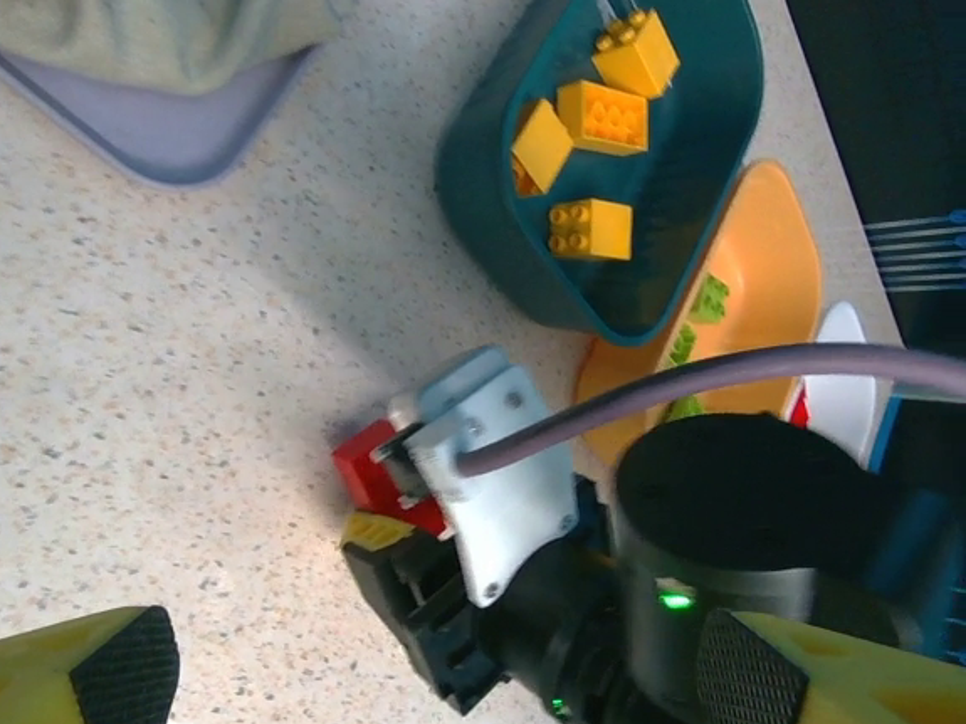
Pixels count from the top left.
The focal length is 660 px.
Scrolling through this picture from its lower end, which of the yellow lego near (590, 227) or the yellow brick near (635, 59) do you come across first?
the yellow lego
If the yellow brick near (635, 59) were shoved to the right across the picture, would it head toward the edge or the middle?
the edge
In top-left-origin pixel coordinates, is the y of the yellow lego near (590, 227) minus the y of the yellow brick near (635, 59) positive or negative?
positive
